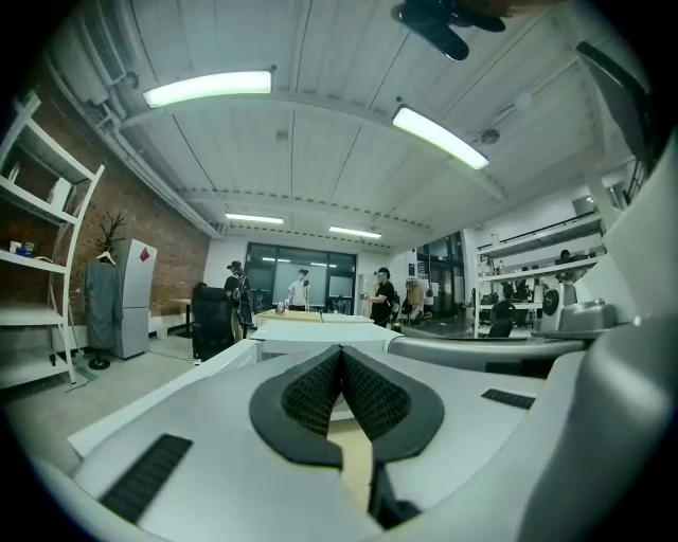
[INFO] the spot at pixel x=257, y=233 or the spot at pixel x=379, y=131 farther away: The spot at pixel x=257, y=233.
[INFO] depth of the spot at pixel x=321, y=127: 1.4 m.
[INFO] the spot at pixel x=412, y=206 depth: 2.9 m.
